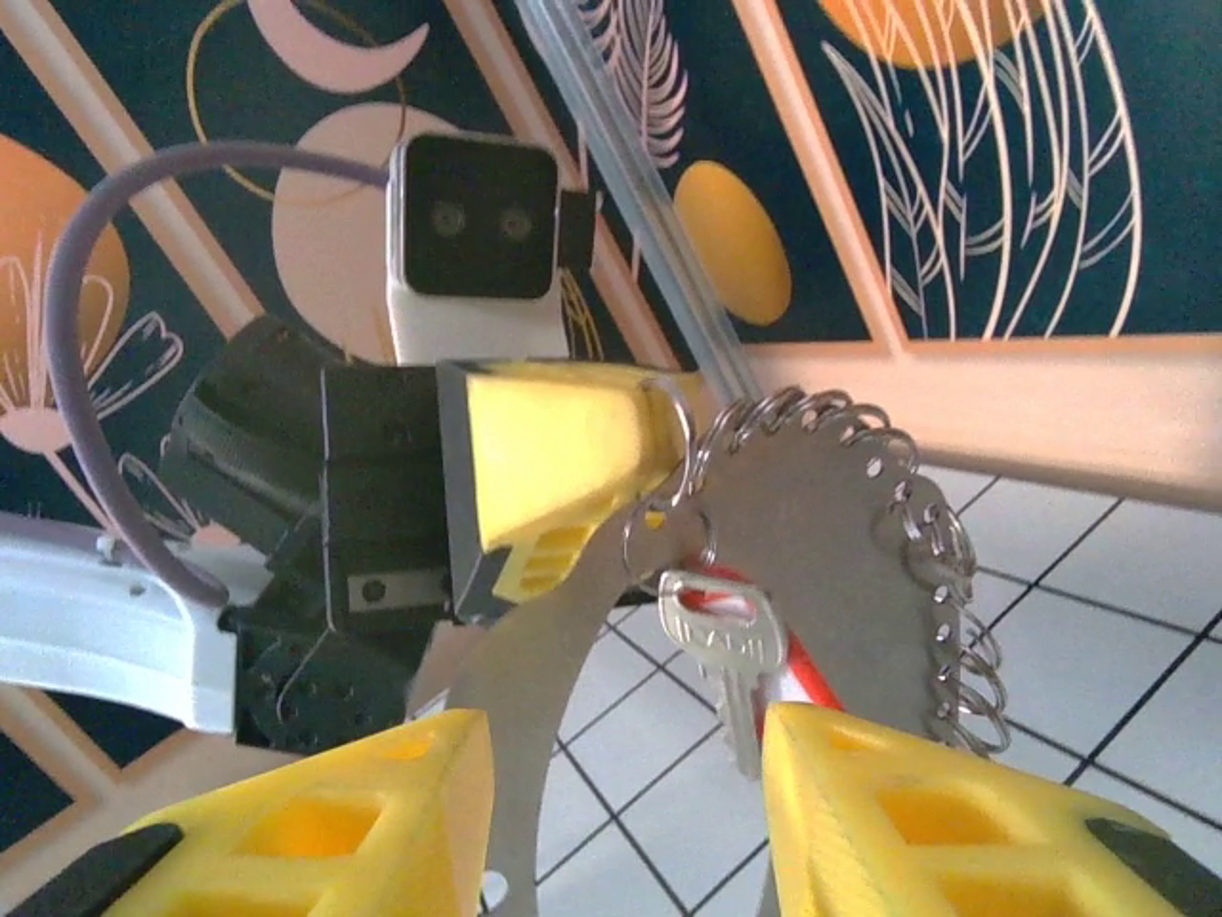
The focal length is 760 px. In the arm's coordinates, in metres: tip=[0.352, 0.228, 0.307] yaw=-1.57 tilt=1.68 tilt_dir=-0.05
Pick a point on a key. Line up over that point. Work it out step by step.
Key: at (720, 640)
Going straight down, the gripper lands: below the image
Gap right in the image ≈ 0.009 m
Gap up in the image ≈ 0.048 m
Image right, in the arm's axes = (cos(yaw), sin(yaw)) = (cos(-1.57), sin(-1.57)) = (0.001, -1.000)
Image up, in the arm's axes = (-sin(yaw), cos(yaw)) = (1.000, 0.001)
Move = gap right · image right + gap up · image up = 0.009 · (0.001, -1.000) + 0.048 · (1.000, 0.001) = (0.048, -0.009) m
New position = tip + move = (0.352, 0.228) + (0.048, -0.009) = (0.400, 0.219) m
Length of the move = √(0.048² + (-0.009)²) = 0.049 m
Already lined up (within 0.02 m)? 0.049 ≥ 0.02, so no
